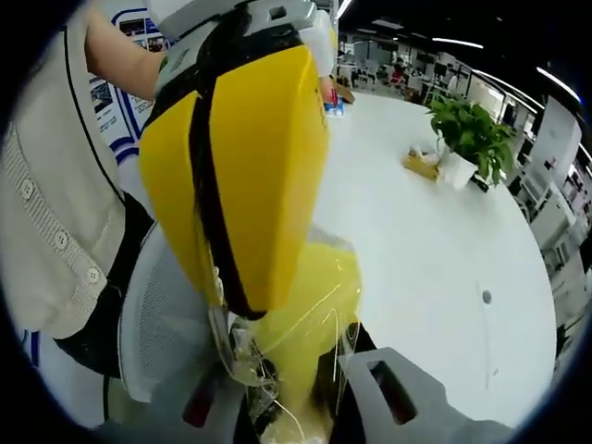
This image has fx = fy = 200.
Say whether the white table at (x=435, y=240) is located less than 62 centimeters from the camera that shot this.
yes
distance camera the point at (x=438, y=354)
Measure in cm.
23.0 centimeters
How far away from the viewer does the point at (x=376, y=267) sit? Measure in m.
0.373 meters
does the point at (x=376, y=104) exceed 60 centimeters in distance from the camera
yes
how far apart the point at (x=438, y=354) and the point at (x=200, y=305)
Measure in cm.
46.8 centimeters
